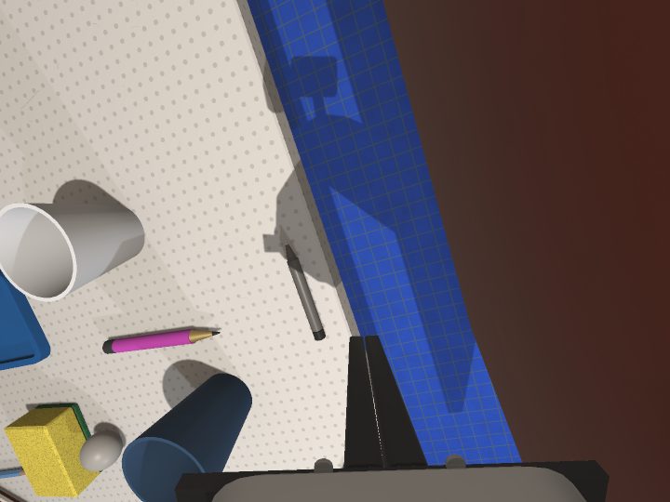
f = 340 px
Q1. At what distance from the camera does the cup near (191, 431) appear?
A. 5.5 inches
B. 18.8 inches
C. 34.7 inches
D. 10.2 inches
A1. D. 10.2 inches

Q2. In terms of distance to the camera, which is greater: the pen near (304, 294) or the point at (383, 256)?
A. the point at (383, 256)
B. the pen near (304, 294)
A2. A. the point at (383, 256)

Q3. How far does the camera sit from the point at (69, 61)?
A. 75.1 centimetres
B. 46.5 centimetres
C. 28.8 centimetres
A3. C. 28.8 centimetres

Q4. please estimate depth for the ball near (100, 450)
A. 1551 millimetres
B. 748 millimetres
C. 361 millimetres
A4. C. 361 millimetres

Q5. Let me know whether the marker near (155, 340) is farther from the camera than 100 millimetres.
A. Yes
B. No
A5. A. Yes

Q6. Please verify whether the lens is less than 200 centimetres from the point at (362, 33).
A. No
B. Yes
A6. B. Yes

